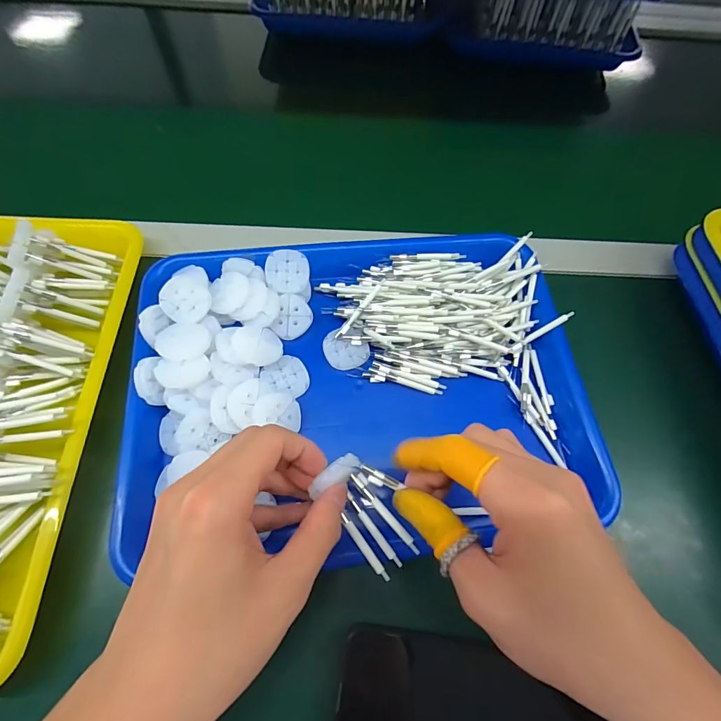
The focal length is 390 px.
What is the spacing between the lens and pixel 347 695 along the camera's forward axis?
37.6 centimetres

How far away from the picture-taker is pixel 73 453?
26.0cm

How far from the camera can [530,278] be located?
0.333 metres

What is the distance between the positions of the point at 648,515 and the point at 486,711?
23.9 centimetres

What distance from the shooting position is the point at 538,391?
1.030 feet

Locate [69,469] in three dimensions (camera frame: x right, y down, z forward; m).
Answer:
(-0.187, 0.070, 0.252)

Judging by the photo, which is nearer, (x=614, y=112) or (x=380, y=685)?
(x=380, y=685)

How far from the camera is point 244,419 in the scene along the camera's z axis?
0.269 meters

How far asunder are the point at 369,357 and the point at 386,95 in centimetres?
49.3

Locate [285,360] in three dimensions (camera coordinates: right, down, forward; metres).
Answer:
(-0.058, 0.000, 0.306)

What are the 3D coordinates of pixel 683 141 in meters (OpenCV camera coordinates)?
(1.137, -0.772, 1.395)

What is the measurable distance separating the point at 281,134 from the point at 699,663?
2.686ft

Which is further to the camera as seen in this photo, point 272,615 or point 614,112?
point 614,112

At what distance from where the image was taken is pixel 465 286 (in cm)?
32.8

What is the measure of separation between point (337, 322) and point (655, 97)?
68.12 inches

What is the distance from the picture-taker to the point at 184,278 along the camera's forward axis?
11.99 inches

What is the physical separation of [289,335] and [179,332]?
8.0 centimetres

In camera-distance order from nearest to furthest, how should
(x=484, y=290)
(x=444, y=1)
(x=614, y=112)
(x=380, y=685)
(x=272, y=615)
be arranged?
(x=272, y=615) → (x=484, y=290) → (x=380, y=685) → (x=444, y=1) → (x=614, y=112)

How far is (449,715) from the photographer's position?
1.196 feet

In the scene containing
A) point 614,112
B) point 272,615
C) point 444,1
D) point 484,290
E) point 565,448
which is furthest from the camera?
point 614,112

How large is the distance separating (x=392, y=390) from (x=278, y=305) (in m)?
0.113

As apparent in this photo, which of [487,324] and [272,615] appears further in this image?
[487,324]

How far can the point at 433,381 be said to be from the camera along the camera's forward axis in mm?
308
